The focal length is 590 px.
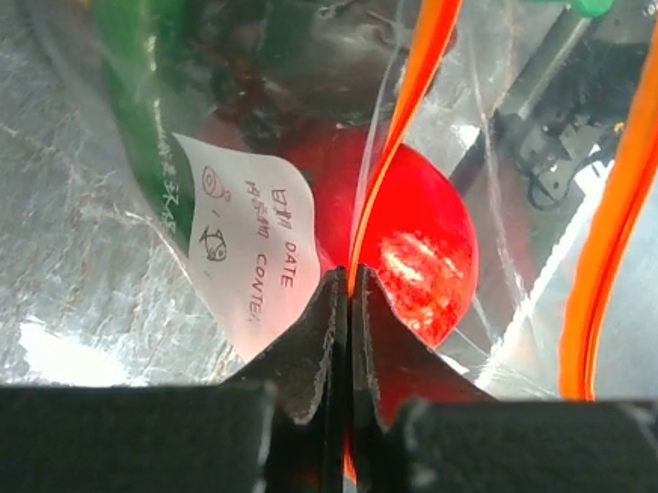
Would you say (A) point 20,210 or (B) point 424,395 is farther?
(A) point 20,210

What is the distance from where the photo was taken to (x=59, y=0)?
0.891ft

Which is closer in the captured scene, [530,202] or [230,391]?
[230,391]

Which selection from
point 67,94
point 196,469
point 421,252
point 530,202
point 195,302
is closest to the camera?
point 196,469

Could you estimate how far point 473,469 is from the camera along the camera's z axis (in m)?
0.032

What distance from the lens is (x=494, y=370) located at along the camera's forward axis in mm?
485

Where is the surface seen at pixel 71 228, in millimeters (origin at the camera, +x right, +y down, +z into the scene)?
(-127, -9, 299)

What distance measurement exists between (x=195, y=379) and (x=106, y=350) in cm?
5.5

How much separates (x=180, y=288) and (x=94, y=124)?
0.324ft

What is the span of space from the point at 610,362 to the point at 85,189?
503mm

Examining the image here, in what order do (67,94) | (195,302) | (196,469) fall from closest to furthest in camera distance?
1. (196,469)
2. (67,94)
3. (195,302)

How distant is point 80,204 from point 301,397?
10.07 inches

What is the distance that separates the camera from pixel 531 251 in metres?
0.477

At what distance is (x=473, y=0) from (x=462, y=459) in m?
0.415

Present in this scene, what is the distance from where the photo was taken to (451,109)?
406 mm

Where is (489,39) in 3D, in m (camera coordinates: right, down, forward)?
(0.115, -0.148, 0.410)

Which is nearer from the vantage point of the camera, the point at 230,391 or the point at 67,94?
the point at 230,391

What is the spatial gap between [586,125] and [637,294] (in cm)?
20.1

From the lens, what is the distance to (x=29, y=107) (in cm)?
27.7

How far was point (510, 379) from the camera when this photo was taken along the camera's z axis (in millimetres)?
499

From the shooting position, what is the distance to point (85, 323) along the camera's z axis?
31.2 cm

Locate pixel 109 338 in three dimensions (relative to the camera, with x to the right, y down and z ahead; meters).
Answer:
(-0.115, 0.048, 0.320)

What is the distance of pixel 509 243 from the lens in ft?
1.514
